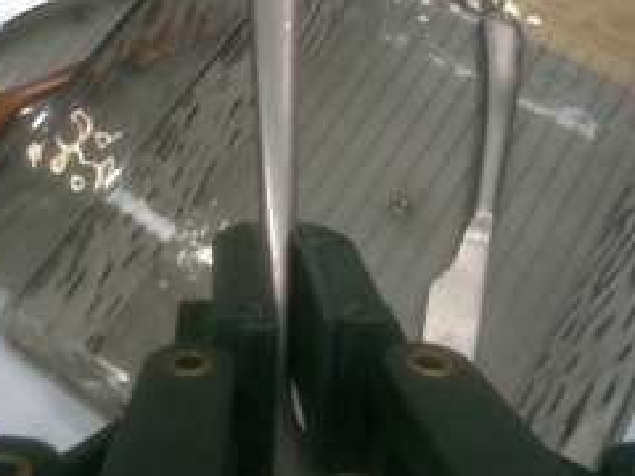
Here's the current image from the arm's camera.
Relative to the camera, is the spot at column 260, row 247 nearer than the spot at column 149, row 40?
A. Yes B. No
A. Yes
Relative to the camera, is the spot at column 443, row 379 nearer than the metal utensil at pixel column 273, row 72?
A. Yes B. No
A. Yes
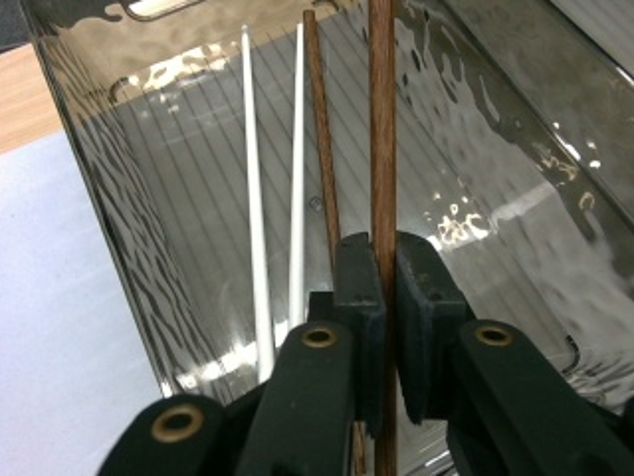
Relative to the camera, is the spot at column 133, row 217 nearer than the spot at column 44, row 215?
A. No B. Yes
B. Yes
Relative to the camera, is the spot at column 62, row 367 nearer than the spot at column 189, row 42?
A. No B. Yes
B. Yes
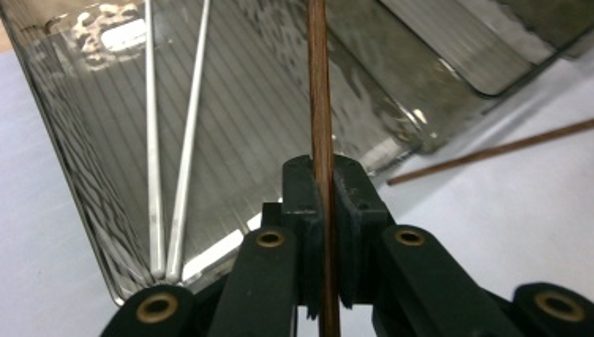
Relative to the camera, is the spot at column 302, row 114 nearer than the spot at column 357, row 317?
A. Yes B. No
B. No
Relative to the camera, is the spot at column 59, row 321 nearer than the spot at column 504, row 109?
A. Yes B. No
A. Yes
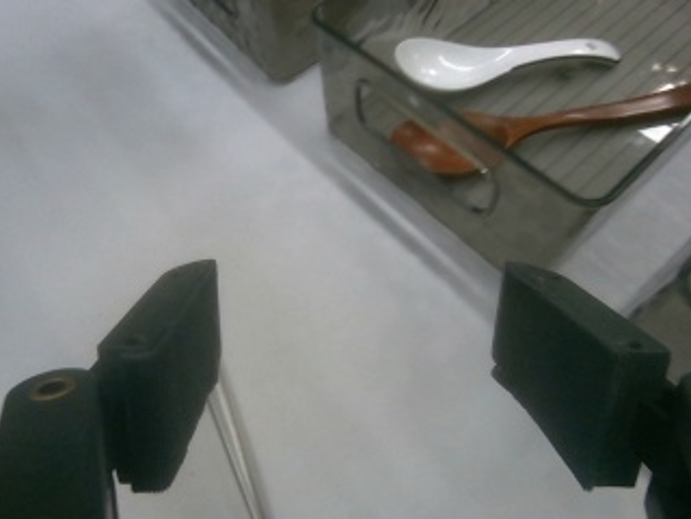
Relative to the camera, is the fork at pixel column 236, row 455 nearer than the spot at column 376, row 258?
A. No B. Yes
B. Yes
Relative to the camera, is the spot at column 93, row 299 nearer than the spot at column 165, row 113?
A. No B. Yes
B. Yes
